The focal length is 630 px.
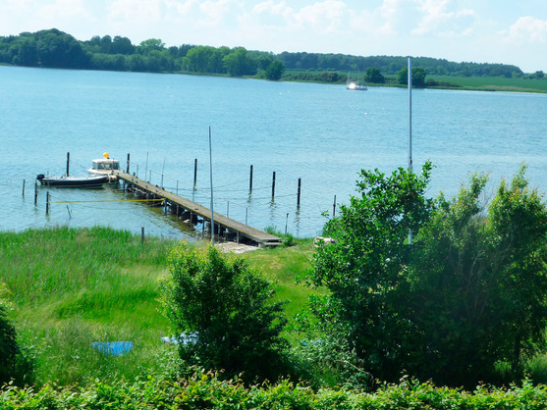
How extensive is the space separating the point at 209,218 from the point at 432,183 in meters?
26.8

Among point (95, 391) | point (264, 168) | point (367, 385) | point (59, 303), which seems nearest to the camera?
point (95, 391)

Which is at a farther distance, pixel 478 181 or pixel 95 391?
pixel 478 181

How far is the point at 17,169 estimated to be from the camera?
5964 centimetres

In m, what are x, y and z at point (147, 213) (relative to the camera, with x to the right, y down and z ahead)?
(-9.27, 0.62, 46.21)

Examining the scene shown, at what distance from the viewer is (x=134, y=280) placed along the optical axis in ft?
74.5

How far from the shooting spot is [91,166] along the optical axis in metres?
64.4

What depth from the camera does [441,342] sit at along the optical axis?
45.4 ft

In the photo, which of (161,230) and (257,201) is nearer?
(161,230)

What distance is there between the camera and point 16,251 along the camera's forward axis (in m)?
26.2

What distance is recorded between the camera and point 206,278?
43.5 feet

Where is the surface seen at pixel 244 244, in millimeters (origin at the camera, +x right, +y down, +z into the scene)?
(-1722, 2322, 36650)

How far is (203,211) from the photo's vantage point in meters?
42.9

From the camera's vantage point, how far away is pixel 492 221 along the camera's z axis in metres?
14.3

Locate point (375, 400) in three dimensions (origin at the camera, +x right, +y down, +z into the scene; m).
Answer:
(1.73, 3.33, 10.70)

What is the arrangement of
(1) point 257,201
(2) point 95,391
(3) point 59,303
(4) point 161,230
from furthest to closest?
(1) point 257,201 > (4) point 161,230 > (3) point 59,303 > (2) point 95,391

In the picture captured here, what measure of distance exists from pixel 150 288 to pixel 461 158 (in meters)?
63.7

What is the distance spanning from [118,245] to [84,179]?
26.0 metres

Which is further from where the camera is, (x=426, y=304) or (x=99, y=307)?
(x=99, y=307)

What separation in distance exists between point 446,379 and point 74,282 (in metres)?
13.4

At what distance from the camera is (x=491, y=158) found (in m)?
79.3

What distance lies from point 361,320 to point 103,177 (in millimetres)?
44045

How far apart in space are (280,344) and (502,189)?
618 cm
